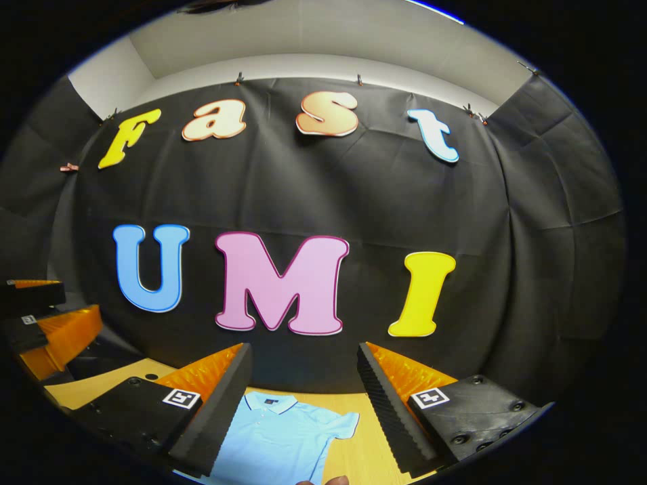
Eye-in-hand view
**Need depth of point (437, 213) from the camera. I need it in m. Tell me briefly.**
The depth of point (437, 213) is 0.603m.

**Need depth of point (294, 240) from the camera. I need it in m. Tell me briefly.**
The depth of point (294, 240) is 0.568m.

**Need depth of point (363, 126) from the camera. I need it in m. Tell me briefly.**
The depth of point (363, 126) is 0.620m.

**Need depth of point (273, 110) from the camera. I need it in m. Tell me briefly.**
The depth of point (273, 110) is 0.617m.

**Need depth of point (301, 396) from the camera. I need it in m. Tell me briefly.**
The depth of point (301, 396) is 0.582m.

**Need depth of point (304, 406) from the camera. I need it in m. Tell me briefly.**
The depth of point (304, 406) is 0.512m.

